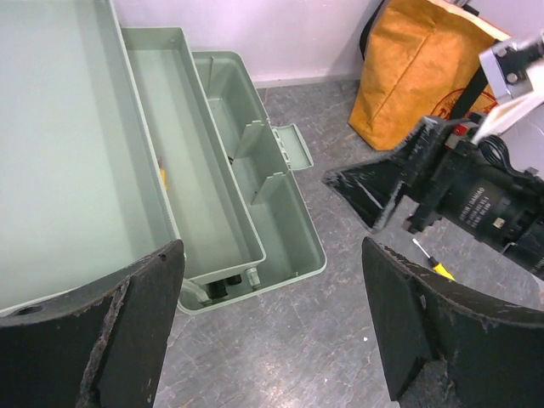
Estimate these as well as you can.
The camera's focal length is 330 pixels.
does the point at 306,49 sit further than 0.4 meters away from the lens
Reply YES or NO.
YES
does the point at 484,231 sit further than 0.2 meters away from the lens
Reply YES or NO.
YES
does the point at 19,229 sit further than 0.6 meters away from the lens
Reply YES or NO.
NO
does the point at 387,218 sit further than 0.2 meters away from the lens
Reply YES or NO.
YES
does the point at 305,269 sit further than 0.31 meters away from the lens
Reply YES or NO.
YES
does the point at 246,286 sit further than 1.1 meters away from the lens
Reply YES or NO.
NO
